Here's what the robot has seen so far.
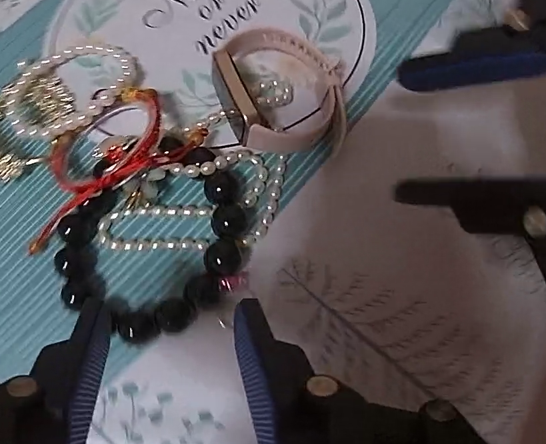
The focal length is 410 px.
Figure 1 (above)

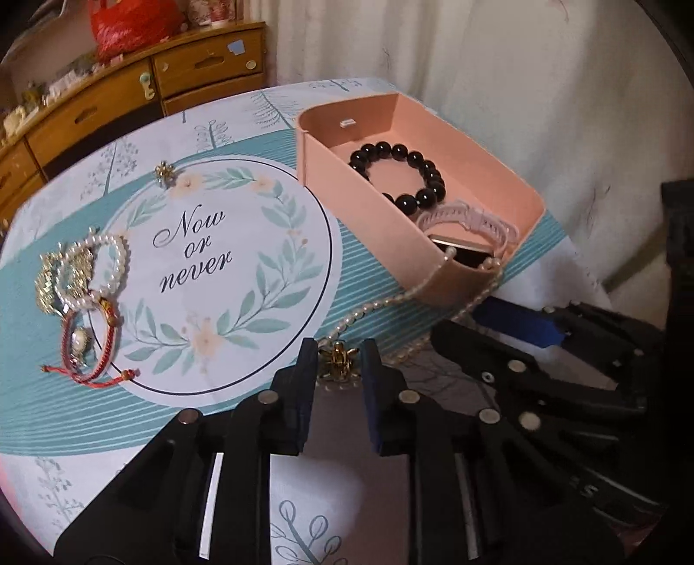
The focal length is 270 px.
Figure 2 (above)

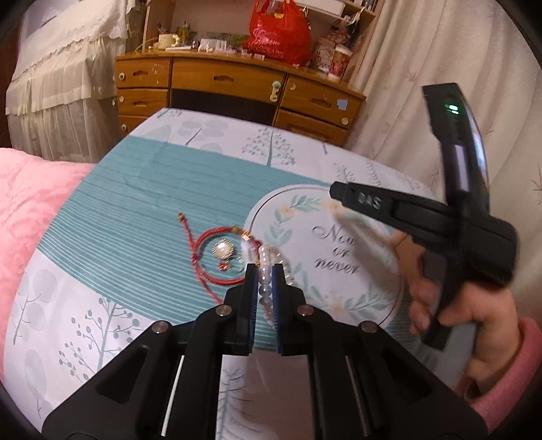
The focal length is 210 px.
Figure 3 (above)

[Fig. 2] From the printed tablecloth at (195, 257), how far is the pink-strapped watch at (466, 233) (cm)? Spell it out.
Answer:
twenty centimetres
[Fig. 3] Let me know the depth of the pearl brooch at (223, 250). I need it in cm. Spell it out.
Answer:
eighteen centimetres
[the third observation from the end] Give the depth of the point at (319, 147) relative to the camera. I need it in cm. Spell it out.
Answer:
nineteen centimetres
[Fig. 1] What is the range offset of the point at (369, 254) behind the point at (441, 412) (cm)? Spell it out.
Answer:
ten centimetres
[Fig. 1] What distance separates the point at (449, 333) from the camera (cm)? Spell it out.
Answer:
seventeen centimetres
